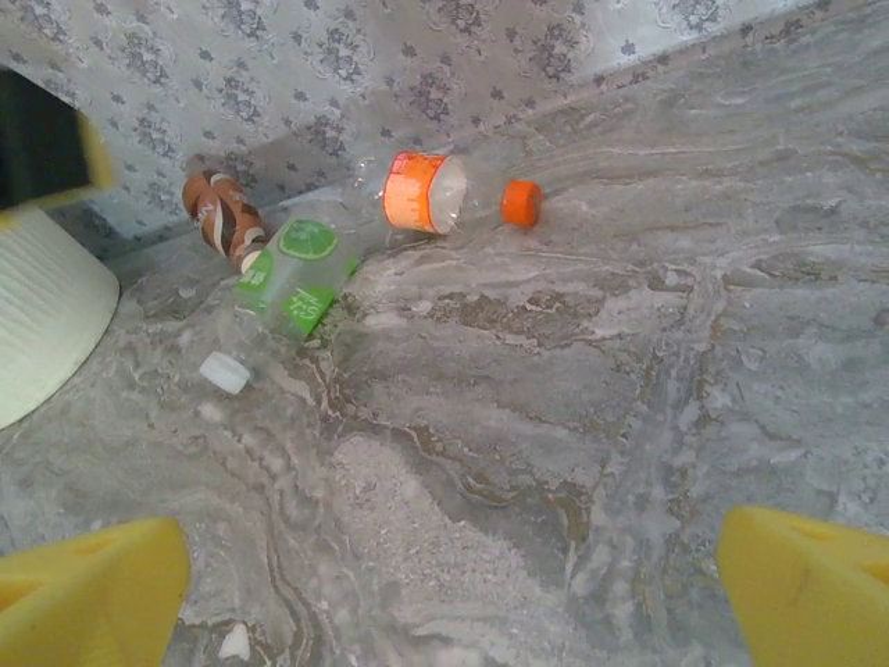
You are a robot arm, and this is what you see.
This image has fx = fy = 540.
Operator: To help a person at the camera spot the white cap at column 220, row 368, should I tell them it's right or left of the orange cap at column 522, row 195?
Robot: Left.
Operator: From the camera's view, which way should the white cap at column 220, row 368 not be slid if it is meant to get closer to the orange cap at column 522, row 195 sideways: right or left?
Robot: Left.
